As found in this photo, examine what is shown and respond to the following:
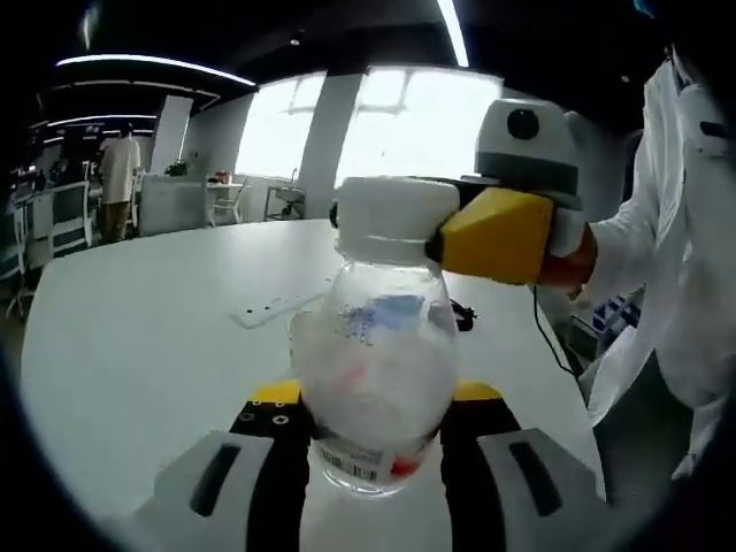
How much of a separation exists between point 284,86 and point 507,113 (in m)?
4.458

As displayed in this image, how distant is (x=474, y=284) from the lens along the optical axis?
2.655 feet

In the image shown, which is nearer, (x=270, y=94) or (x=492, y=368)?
(x=492, y=368)

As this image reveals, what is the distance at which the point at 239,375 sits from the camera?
0.235 m

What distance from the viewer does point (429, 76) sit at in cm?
211.7

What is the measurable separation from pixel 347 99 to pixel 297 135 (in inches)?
37.60

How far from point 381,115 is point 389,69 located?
73.6 centimetres

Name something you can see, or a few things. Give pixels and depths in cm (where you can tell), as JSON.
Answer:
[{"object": "bench", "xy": [150, 334]}, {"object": "power strip", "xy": [268, 309], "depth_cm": 38.3}, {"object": "clear bottle", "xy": [374, 384]}]

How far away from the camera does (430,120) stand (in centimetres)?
225.7

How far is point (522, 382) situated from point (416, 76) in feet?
10.400

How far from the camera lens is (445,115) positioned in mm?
2177

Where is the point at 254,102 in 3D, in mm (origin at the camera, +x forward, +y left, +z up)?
(3272, 2246, 3186)

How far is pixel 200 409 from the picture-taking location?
6.65 inches

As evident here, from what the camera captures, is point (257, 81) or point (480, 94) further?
point (257, 81)

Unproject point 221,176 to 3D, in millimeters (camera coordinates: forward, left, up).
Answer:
(2805, 2237, 1414)

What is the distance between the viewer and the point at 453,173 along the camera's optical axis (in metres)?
2.300

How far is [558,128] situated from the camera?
9.8 cm

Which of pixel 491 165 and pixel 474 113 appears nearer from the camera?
pixel 491 165
